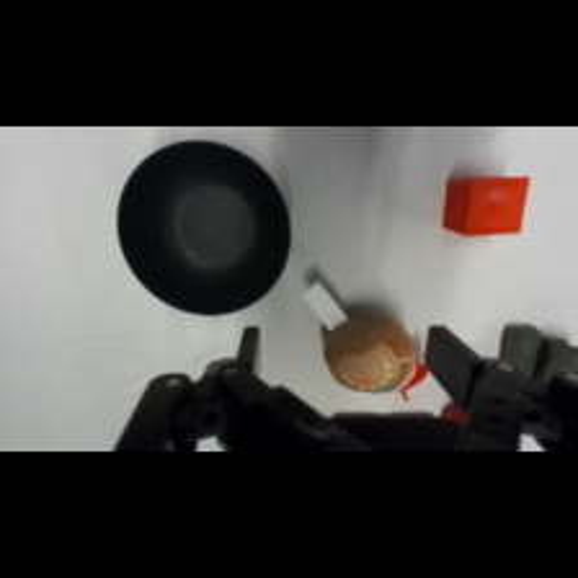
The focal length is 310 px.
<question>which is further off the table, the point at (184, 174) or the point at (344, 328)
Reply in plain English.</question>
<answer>The point at (344, 328) is higher.</answer>
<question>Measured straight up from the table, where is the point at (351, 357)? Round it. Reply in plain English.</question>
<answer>Its height is 3 inches.</answer>
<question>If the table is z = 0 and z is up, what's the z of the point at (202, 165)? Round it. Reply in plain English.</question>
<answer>Its height is 1 inch.</answer>
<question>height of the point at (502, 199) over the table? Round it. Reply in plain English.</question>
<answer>Its height is 2 inches.</answer>
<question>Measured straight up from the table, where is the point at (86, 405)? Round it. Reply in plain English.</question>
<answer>It's 0 inches up.</answer>
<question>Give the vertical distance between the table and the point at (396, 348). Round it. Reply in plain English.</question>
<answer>It's 3 inches up.</answer>
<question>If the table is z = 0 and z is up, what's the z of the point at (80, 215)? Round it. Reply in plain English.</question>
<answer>It's 0 inches up.</answer>
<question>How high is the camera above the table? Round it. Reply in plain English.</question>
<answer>The camera is at 15 inches.</answer>
